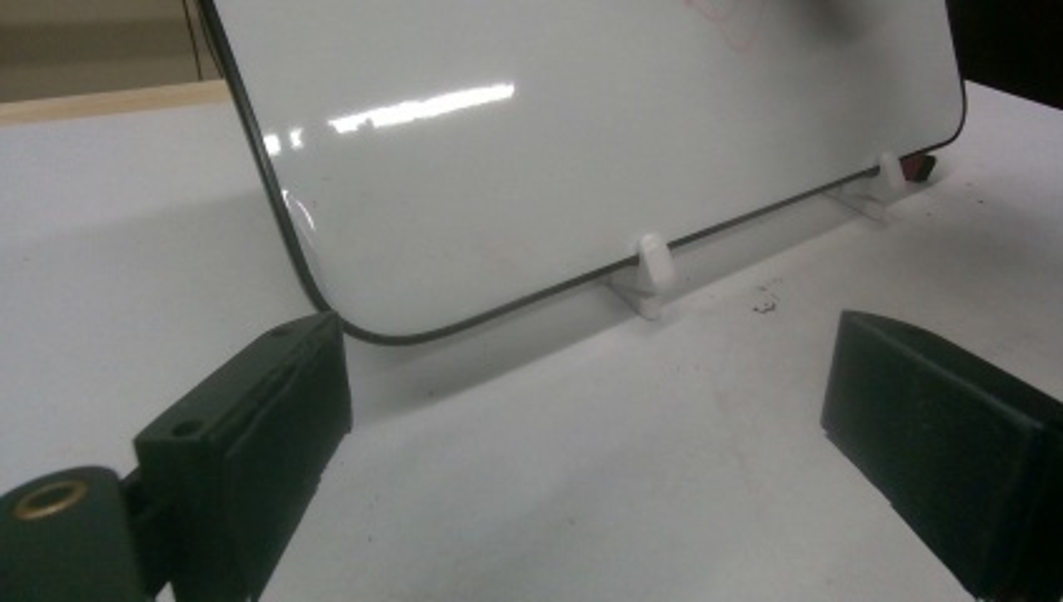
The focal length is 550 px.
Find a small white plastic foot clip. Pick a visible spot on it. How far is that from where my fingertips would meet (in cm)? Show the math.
Where the fingertips would meet: pixel (578, 337), depth: about 11.4 cm
Small white plastic foot clip: pixel (643, 282), depth: about 21.5 cm
Forward = object depth - fingertip depth = 21.5 - 11.4 = 10.1 cm
Right of the fingertips: about 3.4 cm
Down from the fingertips: about -1.5 cm
Total distance = sqrt(forward^2 + right^2 + down^2) = sqrt(10.1^2 + 3.4^2 + (-1.5)^2) = 10.8 cm
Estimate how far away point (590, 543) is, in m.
0.158
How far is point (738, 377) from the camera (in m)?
0.209
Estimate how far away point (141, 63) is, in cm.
107.7
